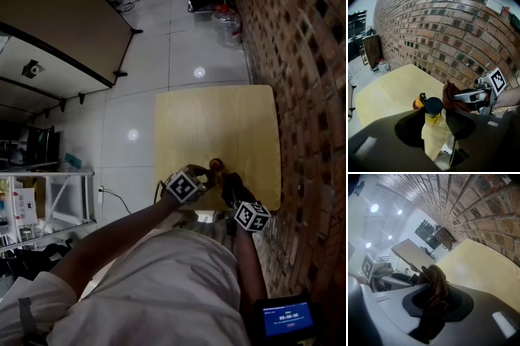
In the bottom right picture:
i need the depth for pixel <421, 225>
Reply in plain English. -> The image puts pixel <421, 225> at a depth of 4.56 m.
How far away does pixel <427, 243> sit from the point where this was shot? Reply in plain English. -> Relative to the camera, pixel <427, 243> sits at a depth of 5.34 m.
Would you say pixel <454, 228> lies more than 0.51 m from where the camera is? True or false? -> True.
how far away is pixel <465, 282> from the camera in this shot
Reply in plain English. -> Pixel <465, 282> is at a depth of 0.20 m.
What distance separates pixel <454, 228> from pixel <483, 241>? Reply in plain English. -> A string stretched from pixel <454, 228> to pixel <483, 241> would measure 0.56 m.
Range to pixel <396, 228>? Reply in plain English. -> Relative to the camera, pixel <396, 228> sits at a depth of 4.42 m.
